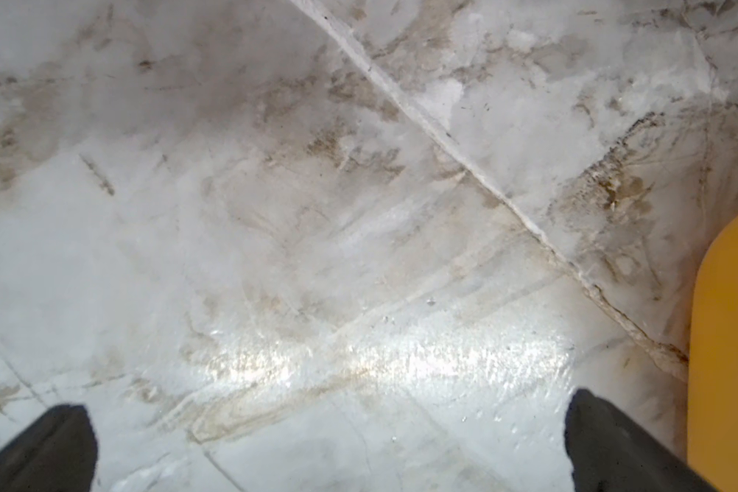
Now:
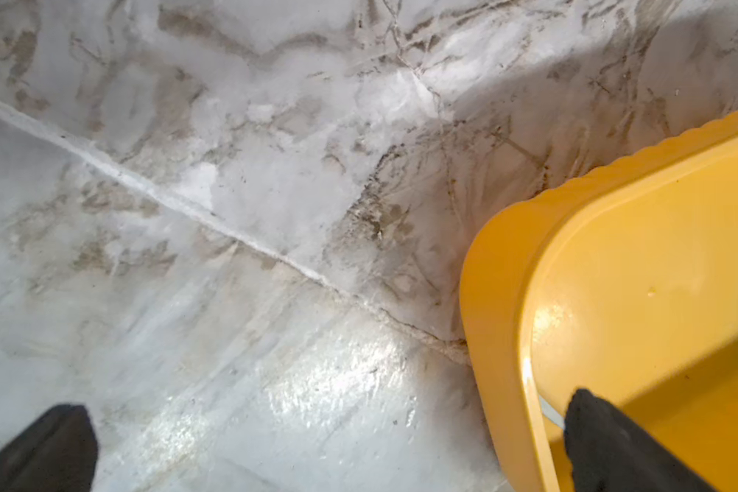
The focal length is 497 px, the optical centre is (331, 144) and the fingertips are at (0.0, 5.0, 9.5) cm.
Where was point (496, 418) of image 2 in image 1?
[703, 446]
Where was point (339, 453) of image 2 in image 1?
[514, 421]
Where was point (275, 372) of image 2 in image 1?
[471, 316]
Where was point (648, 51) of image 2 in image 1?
out of view
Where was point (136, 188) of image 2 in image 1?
[381, 88]
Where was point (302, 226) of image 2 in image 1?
[534, 173]
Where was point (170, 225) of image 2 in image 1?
[405, 135]
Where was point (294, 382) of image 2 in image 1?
[488, 333]
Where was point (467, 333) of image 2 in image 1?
[683, 340]
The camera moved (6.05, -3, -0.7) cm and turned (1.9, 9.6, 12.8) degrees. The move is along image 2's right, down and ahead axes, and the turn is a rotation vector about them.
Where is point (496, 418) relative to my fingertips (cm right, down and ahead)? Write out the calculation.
Same point in image 1: (703, 446)
Lens distortion: small
Without the rotation = (703, 446) rotated by (-1.9, -9.6, -12.8) degrees = (643, 360)
Shift in x = 643 - 496 = 147 px
Pixels from centre = 643 - 331 = 312 px
Depth = (focal length × move right - pixels from centre × move ahead) / shift = (497 × 6.05 - 312 × (-0.7)) / 147 = (3006.85 - (-218.4)) / 147 = 3225.25 / 147 = 21.9 cm
Right of the camera ≈ 7.3 cm
Down from the camera ≈ 11.2 cm
Offset = (right, down, depth) - fingertips = (7.3, 11.2, 21.9) - (0.0, 5.0, 9.5) = (7.3, 6.2, 12.4) cm
Between the fingers? no
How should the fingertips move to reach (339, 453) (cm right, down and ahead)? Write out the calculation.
Same point in image 1: (514, 421)
Lens distortion: small
Without the rotation = (514, 421) rotated by (-1.9, -9.6, -12.8) degrees = (482, 390)
Shift in x = 482 - 339 = 143 px
Pixels from centre = 482 - 331 = 151 px
Depth = (focal length × move right - pixels from centre × move ahead) / shift = (497 × 6.05 - 151 × (-0.7)) / 143 = (3006.85 - (-105.7)) / 143 = 3112.55 / 143 = 21.8 cm
Right of the camera ≈ 0.3 cm
Down from the camera ≈ 12.6 cm
Offset = (right, down, depth) - fingertips = (0.3, 12.6, 21.8) - (0.0, 5.0, 9.5) = (0.3, 7.6, 12.3) cm
Between the fingers? no
